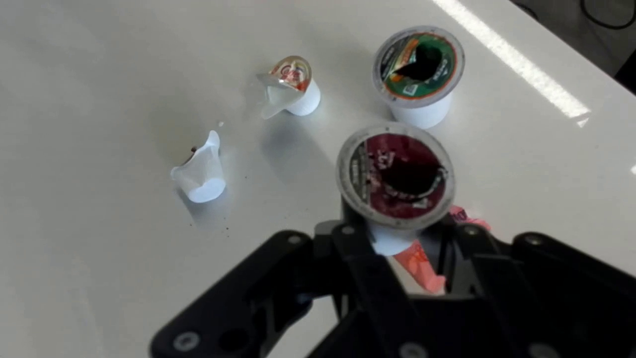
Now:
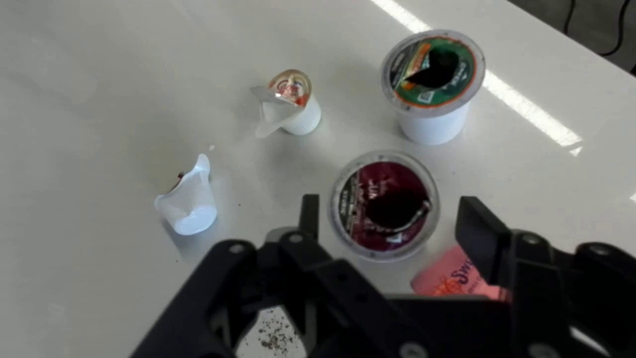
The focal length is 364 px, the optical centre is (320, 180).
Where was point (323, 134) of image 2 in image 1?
[322, 114]
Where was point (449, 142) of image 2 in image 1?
[435, 126]
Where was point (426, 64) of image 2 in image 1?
[413, 59]
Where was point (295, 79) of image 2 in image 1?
[297, 65]
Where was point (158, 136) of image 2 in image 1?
[172, 112]
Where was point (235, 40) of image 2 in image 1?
[243, 20]
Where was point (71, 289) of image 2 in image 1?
[99, 246]
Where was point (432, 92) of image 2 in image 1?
[416, 86]
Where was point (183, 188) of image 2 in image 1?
[196, 161]
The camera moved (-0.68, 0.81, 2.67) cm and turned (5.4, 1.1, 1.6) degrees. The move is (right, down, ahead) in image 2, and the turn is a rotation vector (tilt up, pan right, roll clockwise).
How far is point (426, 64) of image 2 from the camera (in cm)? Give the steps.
Same point in image 1: (413, 59)
Lens distortion: small
With the camera's turn undone = (413, 59) rotated by (-5.4, -1.1, -1.6) degrees = (400, 94)
Parallax in y = 94 - 64 = 30 px
Pixels from centre = 94 - 180 = -86 px
Depth = (focal length · move down - pixels from centre · move ahead) / parallax = (364 · 0.81 - (-86) · 2.67) / 30 = (294.84 - (-229.62)) / 30 = 524.46 / 30 = 17.5 cm
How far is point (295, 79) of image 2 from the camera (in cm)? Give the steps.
Same point in image 1: (297, 65)
Lens distortion: small
With the camera's turn undone = (297, 65) rotated by (-5.4, -1.1, -1.6) degrees = (288, 102)
Parallax in y = 102 - 79 = 23 px
Pixels from centre = 102 - 180 = -78 px
Depth = (focal length · move down - pixels from centre · move ahead) / parallax = (364 · 0.81 - (-78) · 2.67) / 23 = (294.84 - (-208.26)) / 23 = 503.1 / 23 = 21.9 cm
